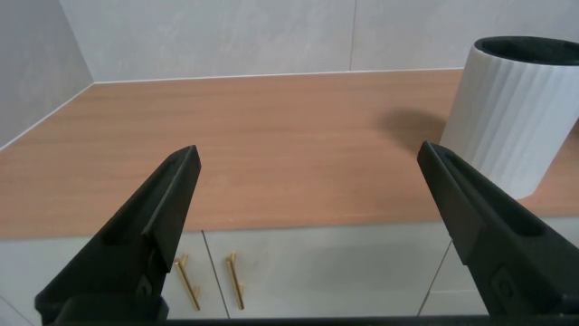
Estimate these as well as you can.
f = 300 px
please estimate depth for the holder at x=511, y=108
Measure in centimetres. Use a full sentence.
Along the camera's viewing axis, the holder at x=511, y=108 is 37.4 cm out.
I'd like to know the distance between the spot at pixel x=529, y=172 and the holder at x=511, y=108. Measure in centimetres. Use a full sentence.
The distance separating the spot at pixel x=529, y=172 and the holder at x=511, y=108 is roughly 11.1 cm.
I need to know: is the spot at pixel x=309, y=77 nearer the camera than the spot at pixel x=529, y=172 is?
no
How big is the depth gap between the spot at pixel x=370, y=17 and the spot at pixel x=230, y=167? Measure in centimetres. Use a full sentence.
The depth gap between the spot at pixel x=230, y=167 and the farther spot at pixel x=370, y=17 is 30.5 cm.
What's the distance from my viewpoint to the spot at pixel x=200, y=287? Measure in centimetres. Use a full sentence.
The spot at pixel x=200, y=287 has a depth from the camera of 53.1 cm.
the spot at pixel x=431, y=129 further than 89 cm from cam
no
distance the spot at pixel x=23, y=255 and the spot at pixel x=431, y=129
Measure in centimetres. Use a full sentence.
The direct distance between the spot at pixel x=23, y=255 and the spot at pixel x=431, y=129 works out to 74.5 cm.
